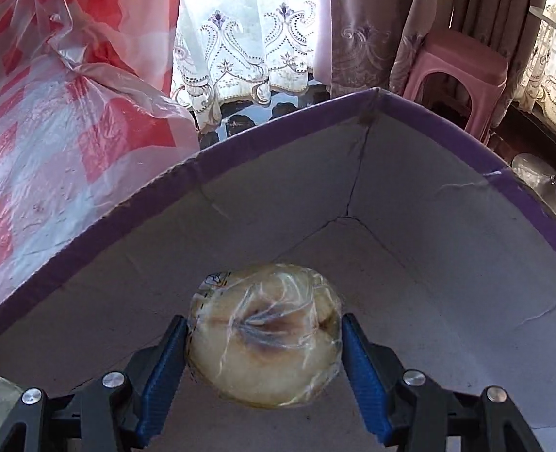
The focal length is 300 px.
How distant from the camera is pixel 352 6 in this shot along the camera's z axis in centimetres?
67.3

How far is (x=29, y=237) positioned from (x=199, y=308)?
0.097 metres

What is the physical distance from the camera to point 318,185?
0.178 m

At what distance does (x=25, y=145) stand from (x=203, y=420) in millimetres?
233

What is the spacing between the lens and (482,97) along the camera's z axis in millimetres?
664

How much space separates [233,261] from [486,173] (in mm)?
156

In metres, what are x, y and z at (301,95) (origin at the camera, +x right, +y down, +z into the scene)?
(0.091, -0.499, 1.065)

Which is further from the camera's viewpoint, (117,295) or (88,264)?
(117,295)

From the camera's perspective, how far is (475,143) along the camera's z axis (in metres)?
0.119

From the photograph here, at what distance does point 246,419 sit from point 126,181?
6.18 inches

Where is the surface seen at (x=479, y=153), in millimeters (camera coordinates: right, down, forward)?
(99, -37, 120)

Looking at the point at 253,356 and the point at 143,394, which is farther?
the point at 253,356

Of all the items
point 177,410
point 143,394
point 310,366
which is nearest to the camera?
point 143,394

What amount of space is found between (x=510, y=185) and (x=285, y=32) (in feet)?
3.099

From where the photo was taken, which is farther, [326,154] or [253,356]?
[326,154]

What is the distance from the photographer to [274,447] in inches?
5.94

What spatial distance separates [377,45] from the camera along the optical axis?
768 millimetres

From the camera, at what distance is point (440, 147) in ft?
0.444

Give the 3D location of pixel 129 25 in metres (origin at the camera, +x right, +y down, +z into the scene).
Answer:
(-0.139, -0.197, 0.215)

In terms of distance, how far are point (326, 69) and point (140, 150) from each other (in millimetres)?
1002

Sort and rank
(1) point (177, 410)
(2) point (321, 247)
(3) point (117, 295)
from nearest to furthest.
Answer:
(3) point (117, 295)
(1) point (177, 410)
(2) point (321, 247)

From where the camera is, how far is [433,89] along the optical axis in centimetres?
104.0

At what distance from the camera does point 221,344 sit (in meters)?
0.106
